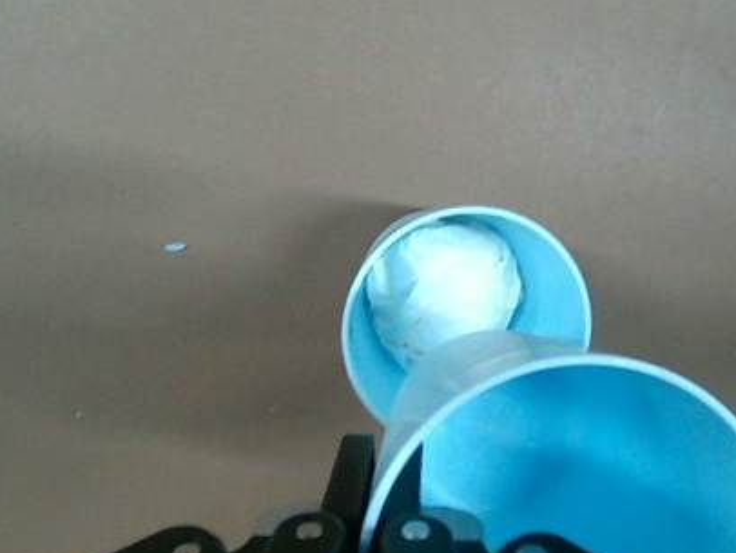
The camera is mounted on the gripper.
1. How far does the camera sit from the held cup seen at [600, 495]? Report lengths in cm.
About 18.2 cm
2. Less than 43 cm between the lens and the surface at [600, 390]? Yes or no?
Yes
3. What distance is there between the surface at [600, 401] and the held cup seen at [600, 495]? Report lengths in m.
About 0.024 m
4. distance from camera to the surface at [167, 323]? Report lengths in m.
About 0.290 m
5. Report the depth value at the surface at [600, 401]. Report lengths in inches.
About 7.3 in
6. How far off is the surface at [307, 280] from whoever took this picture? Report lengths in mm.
About 289 mm
